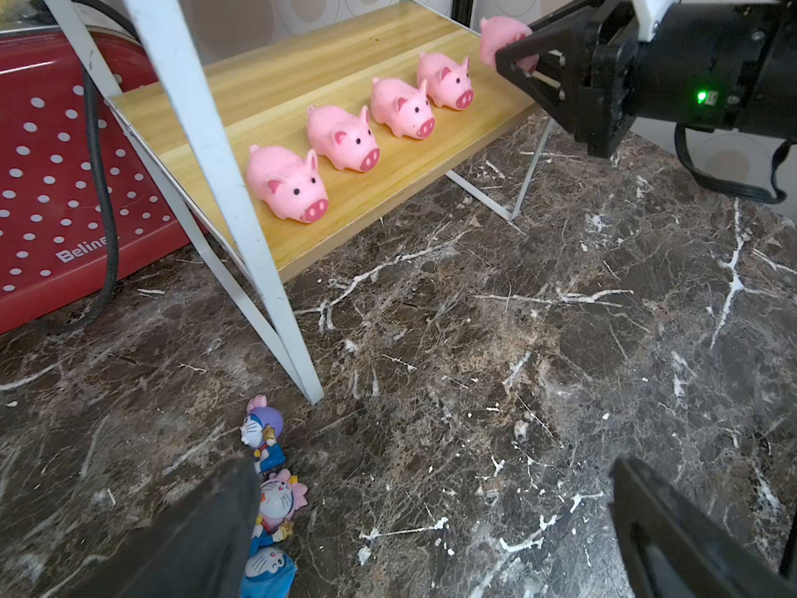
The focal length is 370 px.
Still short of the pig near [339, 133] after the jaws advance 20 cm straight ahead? No
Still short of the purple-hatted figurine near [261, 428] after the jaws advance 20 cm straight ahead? No
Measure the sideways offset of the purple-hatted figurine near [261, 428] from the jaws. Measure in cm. Left by 12.5 cm
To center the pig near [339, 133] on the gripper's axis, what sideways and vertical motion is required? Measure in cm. Left by 5.4 cm and up by 5.5 cm
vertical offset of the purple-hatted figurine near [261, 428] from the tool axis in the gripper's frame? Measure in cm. Down by 13.4 cm
